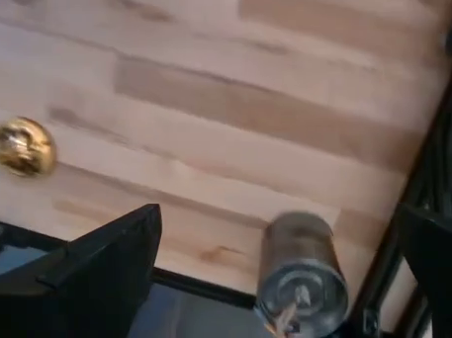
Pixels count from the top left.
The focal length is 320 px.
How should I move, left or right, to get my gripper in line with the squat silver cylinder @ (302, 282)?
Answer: From what I can see, right.
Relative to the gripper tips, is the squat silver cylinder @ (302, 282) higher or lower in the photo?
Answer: In the photo, the squat silver cylinder @ (302, 282) appears lower than the gripper tips.
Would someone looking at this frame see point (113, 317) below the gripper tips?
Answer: Yes.
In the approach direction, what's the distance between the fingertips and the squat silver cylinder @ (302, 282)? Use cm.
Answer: It's 11.4 centimetres.
